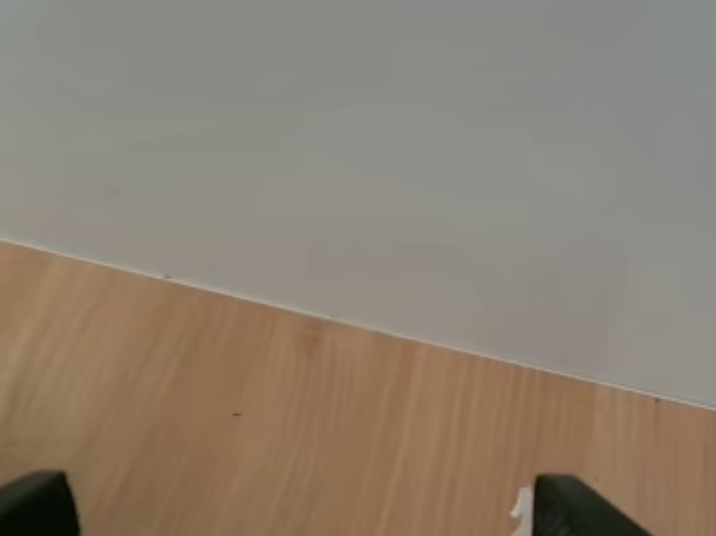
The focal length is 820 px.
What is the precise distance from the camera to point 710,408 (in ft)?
1.17

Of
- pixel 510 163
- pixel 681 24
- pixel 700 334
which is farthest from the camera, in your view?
pixel 700 334

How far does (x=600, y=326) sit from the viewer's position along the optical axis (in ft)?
1.10

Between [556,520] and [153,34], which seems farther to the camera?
[153,34]

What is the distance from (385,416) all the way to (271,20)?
6.91 inches

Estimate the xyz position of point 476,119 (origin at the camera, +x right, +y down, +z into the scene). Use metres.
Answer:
(0.039, -0.049, 0.267)

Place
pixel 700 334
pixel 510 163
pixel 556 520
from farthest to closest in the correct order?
pixel 700 334, pixel 510 163, pixel 556 520

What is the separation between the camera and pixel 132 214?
369 mm

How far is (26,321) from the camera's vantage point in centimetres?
38.5

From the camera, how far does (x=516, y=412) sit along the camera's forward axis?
35.5cm

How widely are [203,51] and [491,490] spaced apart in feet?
0.67

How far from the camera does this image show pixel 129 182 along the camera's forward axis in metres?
0.35

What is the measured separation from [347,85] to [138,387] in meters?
0.17

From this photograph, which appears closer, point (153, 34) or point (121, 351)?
point (153, 34)

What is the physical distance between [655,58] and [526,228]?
0.288 feet

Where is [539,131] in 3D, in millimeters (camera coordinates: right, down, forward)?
(59, -44, 263)

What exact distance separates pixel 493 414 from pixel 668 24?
189 millimetres

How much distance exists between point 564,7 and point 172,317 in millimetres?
236

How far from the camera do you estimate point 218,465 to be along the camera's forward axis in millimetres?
340

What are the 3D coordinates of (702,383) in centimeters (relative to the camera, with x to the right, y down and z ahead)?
(14.8, 5.0, 34.4)

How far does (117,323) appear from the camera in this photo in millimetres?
384

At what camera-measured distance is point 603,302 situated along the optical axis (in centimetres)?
32.2
